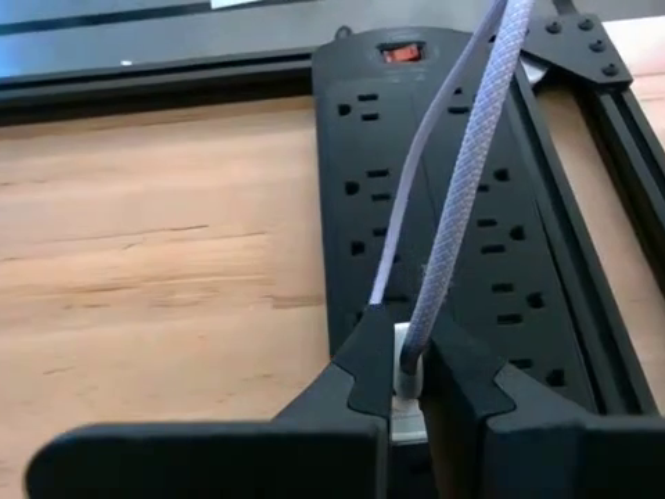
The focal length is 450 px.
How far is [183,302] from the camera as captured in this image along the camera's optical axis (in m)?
0.227

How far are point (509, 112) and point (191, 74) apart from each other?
0.622 ft

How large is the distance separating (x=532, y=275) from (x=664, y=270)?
0.078 metres

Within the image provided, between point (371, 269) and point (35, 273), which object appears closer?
point (371, 269)

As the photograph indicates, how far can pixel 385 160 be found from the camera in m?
0.206

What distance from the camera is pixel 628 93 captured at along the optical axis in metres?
0.240

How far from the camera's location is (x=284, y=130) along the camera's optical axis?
0.276 meters

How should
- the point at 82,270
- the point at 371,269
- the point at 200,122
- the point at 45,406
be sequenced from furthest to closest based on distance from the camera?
the point at 200,122 → the point at 82,270 → the point at 45,406 → the point at 371,269

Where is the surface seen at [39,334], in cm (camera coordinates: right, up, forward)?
(-14.1, -4.1, 22.6)

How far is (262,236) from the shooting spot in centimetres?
24.1

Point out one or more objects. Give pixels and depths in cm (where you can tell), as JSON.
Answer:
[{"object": "black power strip", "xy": [520, 264], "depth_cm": 18.1}, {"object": "pale braided cable", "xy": [466, 194]}]

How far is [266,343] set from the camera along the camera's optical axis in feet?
0.697

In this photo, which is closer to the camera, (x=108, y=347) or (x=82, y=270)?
(x=108, y=347)

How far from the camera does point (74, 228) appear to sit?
25.5cm

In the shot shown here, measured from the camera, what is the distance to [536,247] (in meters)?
0.184

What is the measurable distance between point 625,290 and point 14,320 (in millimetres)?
297

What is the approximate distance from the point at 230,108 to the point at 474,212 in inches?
6.86

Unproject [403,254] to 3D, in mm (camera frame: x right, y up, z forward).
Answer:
(30, -2, 184)
